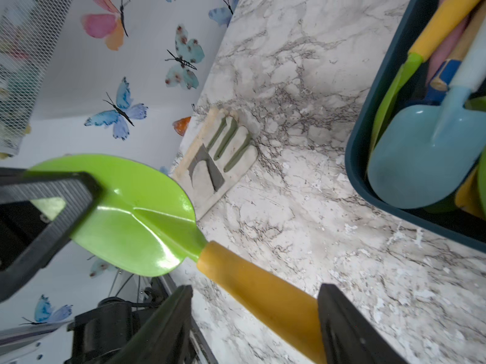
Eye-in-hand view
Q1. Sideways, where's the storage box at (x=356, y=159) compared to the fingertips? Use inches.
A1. 4.2 right

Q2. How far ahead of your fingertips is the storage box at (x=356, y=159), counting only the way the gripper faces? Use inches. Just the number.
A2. 5.2

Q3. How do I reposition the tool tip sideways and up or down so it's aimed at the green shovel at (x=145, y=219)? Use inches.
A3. 2.4 left, 0.6 up

